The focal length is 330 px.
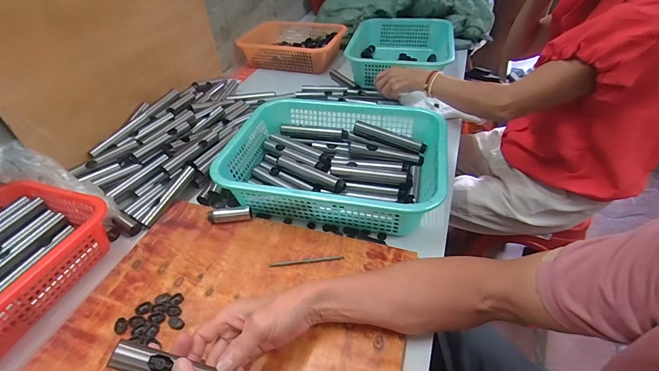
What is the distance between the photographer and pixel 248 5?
1.148 m

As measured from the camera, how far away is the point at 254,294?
0.469 m

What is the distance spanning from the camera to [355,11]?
1.195 metres

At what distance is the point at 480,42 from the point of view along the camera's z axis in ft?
3.883

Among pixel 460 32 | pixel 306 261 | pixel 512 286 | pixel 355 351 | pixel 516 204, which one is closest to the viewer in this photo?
pixel 512 286

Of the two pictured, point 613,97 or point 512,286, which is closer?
point 512,286

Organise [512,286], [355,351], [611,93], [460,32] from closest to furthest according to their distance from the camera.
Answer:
1. [512,286]
2. [355,351]
3. [611,93]
4. [460,32]

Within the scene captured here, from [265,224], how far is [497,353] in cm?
45.1

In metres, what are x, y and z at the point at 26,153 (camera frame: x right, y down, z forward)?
(-0.528, -0.056, 0.557)

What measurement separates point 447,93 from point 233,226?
0.544 meters

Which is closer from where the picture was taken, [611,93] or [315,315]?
[315,315]

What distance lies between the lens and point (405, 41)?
45.75 inches

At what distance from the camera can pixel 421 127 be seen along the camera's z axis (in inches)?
26.11

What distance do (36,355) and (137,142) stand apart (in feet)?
1.355

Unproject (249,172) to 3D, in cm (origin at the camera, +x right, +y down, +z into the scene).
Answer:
(-15.8, -2.5, 64.0)

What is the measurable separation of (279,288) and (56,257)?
32.4 centimetres

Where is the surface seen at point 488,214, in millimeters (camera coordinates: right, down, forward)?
(393, 74, 823)

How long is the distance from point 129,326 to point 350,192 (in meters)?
0.398

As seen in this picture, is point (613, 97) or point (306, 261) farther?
point (613, 97)

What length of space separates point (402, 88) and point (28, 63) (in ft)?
2.488

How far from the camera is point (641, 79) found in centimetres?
58.6

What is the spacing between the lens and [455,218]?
0.869 meters

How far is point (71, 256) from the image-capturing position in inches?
18.64
